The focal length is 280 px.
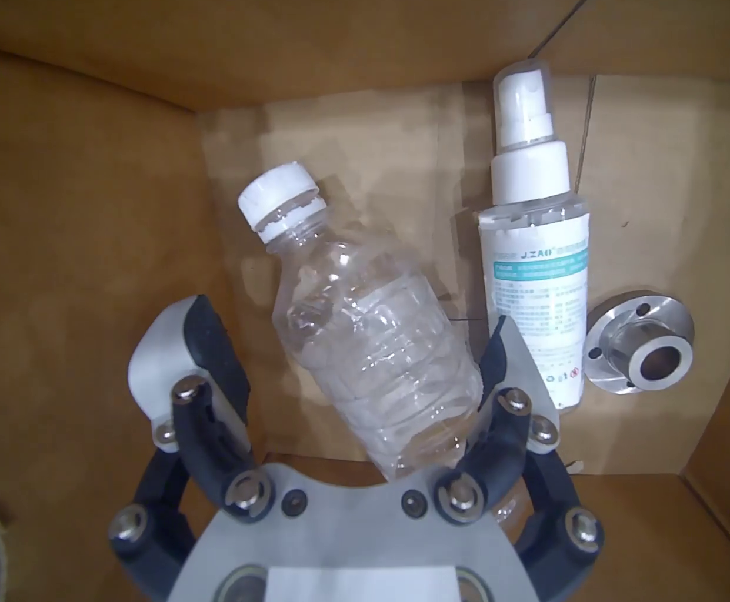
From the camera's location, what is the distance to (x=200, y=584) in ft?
0.144

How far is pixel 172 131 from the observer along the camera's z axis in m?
0.138

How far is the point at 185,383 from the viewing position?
3.08 inches

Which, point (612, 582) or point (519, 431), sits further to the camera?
point (612, 582)

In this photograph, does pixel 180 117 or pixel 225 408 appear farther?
pixel 180 117

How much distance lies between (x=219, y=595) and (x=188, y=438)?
0.035 m

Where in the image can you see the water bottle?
[367, 345]

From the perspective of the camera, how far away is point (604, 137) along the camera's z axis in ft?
0.432

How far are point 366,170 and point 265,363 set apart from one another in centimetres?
14.2

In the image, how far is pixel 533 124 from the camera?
0.377ft

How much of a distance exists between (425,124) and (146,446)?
0.676ft

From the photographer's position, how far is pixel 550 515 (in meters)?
0.064

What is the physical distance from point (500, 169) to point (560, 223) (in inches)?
1.37

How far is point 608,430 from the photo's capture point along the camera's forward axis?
186mm

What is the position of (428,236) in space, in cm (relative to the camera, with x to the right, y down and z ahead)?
(3.5, -3.6, 15.5)

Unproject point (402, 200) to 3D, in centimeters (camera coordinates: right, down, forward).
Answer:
(2.0, -5.4, 15.1)

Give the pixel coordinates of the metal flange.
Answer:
(637, 351)

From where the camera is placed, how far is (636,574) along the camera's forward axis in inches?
5.63

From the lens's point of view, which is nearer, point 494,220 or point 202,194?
point 494,220
